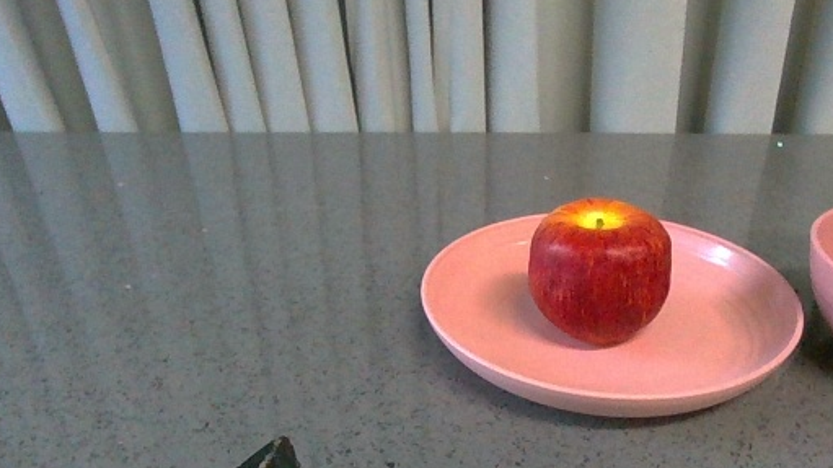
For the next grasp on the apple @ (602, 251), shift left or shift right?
Right, no doubt.

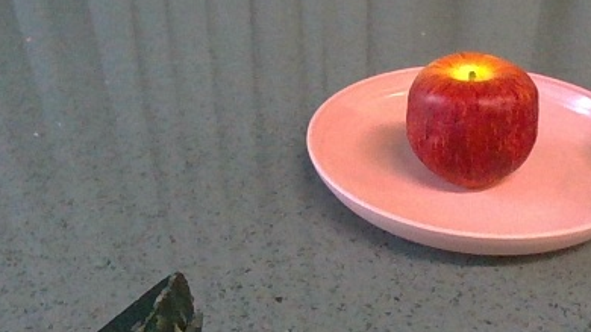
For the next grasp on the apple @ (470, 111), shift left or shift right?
Right, no doubt.

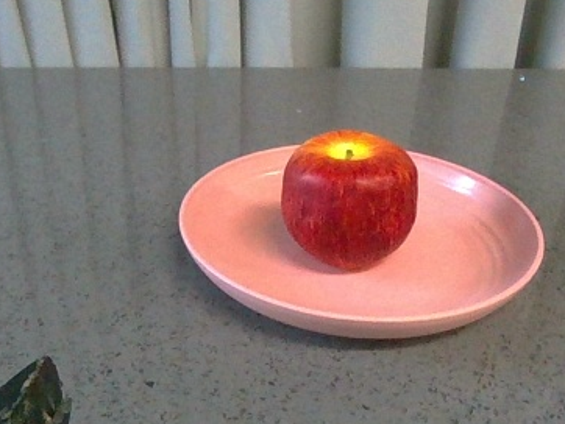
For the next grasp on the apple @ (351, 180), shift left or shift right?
Right, no doubt.

